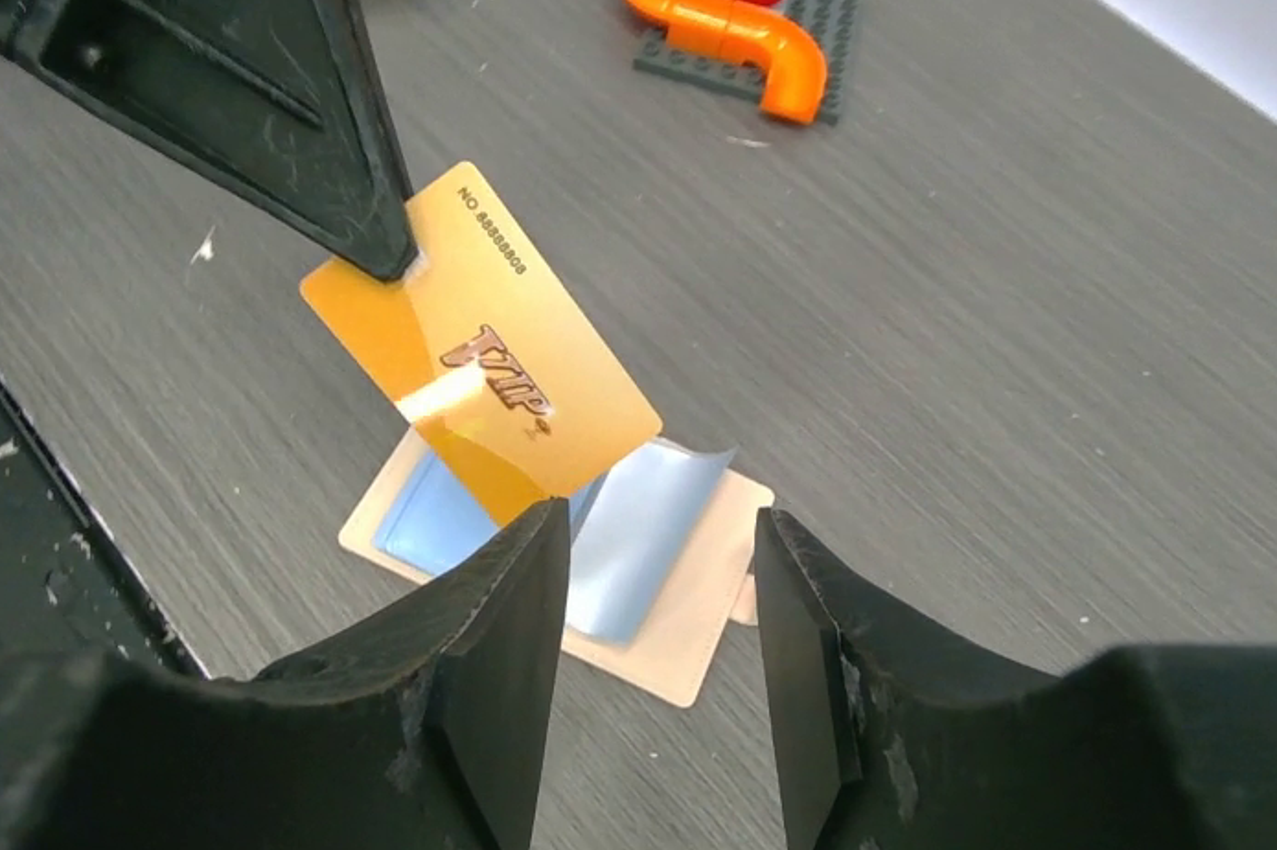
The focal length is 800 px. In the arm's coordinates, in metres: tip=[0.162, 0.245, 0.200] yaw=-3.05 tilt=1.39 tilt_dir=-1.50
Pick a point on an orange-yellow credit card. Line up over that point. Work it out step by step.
Orange-yellow credit card: pixel (473, 339)
Where the gripper would land: (606, 706)
Gap right in the image ≈ -0.044 m
Gap up in the image ≈ 0.061 m
Image right, in the arm's axes = (cos(yaw), sin(yaw)) = (cos(-3.05), sin(-3.05)) = (-0.996, -0.091)
Image up, in the arm's axes = (-sin(yaw), cos(yaw)) = (0.091, -0.996)
Move = gap right · image right + gap up · image up = -0.044 · (-0.996, -0.091) + 0.061 · (0.091, -0.996) = (0.049, -0.057) m
Goal = tip + move = (0.162, 0.245) + (0.049, -0.057) = (0.211, 0.188) m
Distance to move = √(0.049² + (-0.057)²) = 0.075 m
Lined up before the move (within 0.02 m)? 0.075 ≥ 0.02, so no
